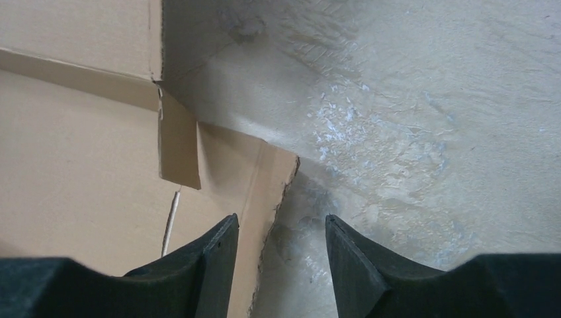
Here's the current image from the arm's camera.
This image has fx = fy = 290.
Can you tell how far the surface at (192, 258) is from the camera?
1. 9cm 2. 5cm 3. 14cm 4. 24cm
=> 1.
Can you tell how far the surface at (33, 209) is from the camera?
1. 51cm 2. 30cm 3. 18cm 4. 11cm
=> 2.
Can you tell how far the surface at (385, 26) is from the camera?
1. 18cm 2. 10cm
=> 1.
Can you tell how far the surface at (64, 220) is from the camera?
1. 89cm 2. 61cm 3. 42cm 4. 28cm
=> 4.
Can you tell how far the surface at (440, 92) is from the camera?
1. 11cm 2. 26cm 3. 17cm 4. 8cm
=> 3.
